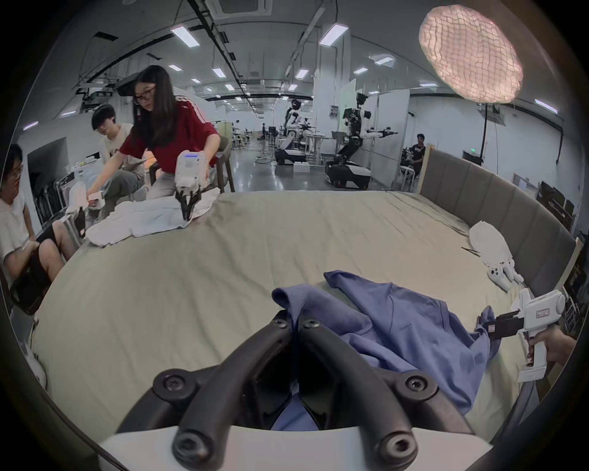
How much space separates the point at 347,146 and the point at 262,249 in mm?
2475

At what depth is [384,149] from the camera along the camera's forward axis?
2.562 metres

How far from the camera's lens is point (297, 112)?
10.316ft

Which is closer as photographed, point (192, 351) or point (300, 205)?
point (192, 351)

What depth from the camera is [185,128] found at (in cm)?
74.4

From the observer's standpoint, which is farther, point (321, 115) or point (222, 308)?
point (321, 115)

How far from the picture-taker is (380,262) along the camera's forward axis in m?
0.432

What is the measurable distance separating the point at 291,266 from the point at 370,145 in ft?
11.669

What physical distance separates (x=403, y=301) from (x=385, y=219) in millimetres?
444

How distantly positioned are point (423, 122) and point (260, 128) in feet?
22.355

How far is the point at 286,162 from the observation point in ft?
11.842

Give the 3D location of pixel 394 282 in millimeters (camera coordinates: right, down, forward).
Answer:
(243, 115, 371)

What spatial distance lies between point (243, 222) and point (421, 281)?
1.869 ft

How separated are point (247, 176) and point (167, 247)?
2910mm

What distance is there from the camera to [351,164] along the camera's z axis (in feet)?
8.446

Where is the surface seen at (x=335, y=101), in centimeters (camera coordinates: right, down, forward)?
(126.9, -425.3, 434.2)

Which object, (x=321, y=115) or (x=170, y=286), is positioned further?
(x=321, y=115)

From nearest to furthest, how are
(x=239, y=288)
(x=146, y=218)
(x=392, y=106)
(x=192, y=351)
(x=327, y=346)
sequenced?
(x=327, y=346), (x=192, y=351), (x=239, y=288), (x=146, y=218), (x=392, y=106)

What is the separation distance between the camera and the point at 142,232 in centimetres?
48.8

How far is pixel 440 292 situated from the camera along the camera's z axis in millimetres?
334

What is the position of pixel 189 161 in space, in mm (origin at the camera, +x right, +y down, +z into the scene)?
(-350, -247, 477)

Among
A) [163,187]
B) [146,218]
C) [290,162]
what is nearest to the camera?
[146,218]

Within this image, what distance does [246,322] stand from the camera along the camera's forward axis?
0.908ft
